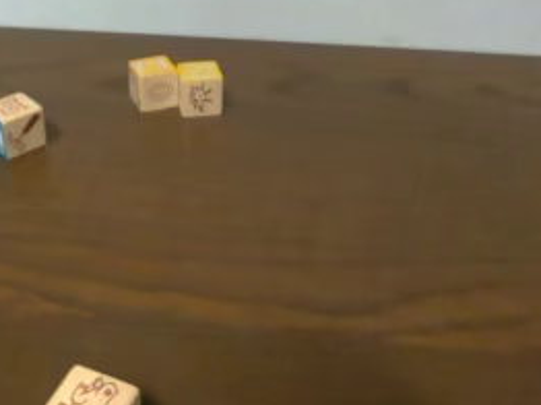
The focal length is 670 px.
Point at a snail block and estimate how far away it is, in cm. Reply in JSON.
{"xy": [153, 73], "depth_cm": 47.6}
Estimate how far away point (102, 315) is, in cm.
32.4
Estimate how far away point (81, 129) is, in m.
0.47
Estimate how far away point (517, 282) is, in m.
0.35
